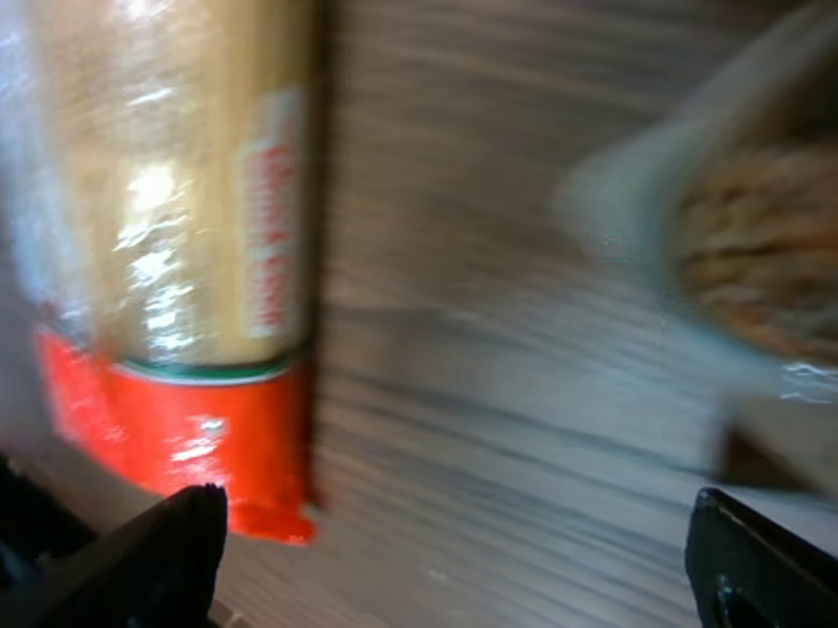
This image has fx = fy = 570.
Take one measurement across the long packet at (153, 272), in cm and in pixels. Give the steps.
True span: about 6.9 cm
Edges: (20, 272), (313, 272)
Span in the image = 313 - 20 = 293 px
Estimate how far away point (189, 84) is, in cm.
9.4
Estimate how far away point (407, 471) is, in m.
0.15
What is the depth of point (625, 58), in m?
0.09
